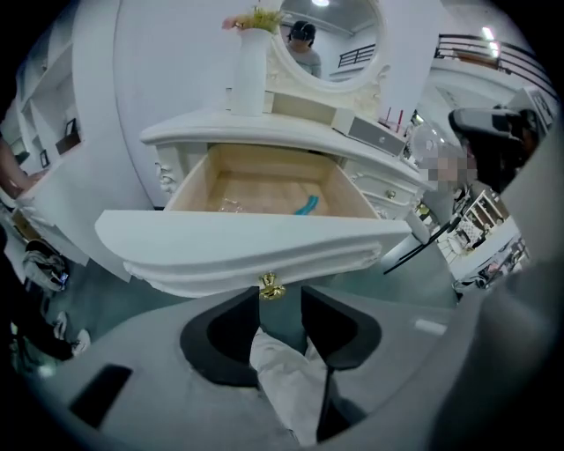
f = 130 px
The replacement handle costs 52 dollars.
Operator: Are the camera and the point at (304, 172) more than 30 cm apart?
Robot: yes
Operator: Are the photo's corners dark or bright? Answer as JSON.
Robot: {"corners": "dark"}
Operator: i need the depth for the point at (256, 127)
Use centimeters.
Robot: 21.8 cm
Operator: Is it the white dressing table near (263, 129) or the point at (354, 151) that's closer to the camera?
Robot: the white dressing table near (263, 129)
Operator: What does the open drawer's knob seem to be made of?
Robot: Gold-coloured metal
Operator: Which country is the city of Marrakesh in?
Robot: Morocco
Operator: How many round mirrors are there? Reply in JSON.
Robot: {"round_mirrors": 1}
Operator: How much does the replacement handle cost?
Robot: The replacement handle costs 52 dollars.
